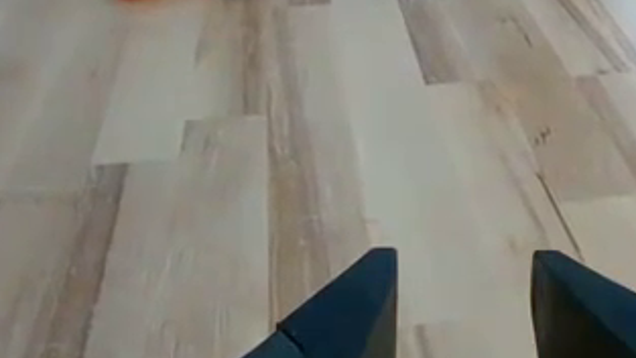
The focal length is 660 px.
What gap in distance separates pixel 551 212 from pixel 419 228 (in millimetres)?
62

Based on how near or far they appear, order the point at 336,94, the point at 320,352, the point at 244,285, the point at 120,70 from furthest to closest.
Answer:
the point at 120,70
the point at 336,94
the point at 244,285
the point at 320,352

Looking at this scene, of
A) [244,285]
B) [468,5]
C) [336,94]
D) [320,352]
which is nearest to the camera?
[320,352]

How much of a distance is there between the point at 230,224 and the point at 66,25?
23.1cm

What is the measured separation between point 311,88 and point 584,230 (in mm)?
174

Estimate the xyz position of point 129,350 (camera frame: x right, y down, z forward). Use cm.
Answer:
(-7.0, 6.5, 26.0)

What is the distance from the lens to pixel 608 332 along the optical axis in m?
0.07

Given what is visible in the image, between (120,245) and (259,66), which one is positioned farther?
(259,66)

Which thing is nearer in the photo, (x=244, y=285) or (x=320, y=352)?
(x=320, y=352)

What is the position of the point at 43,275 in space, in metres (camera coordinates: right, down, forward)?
(-0.113, 0.040, 0.291)

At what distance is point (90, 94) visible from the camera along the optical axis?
391mm

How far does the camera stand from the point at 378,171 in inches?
12.79

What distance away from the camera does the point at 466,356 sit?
24.3 cm

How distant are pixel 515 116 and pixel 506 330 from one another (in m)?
0.14

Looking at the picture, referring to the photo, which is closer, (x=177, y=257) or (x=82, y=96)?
(x=177, y=257)

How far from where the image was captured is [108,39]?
17.26 inches

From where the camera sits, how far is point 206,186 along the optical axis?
0.33 m

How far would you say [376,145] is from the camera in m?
0.34

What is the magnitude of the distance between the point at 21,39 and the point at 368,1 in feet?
0.74

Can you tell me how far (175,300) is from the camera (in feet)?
0.90

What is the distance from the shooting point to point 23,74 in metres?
0.41

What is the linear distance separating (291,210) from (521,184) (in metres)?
0.11

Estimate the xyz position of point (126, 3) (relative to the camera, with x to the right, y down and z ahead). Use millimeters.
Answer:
(-130, -122, 474)
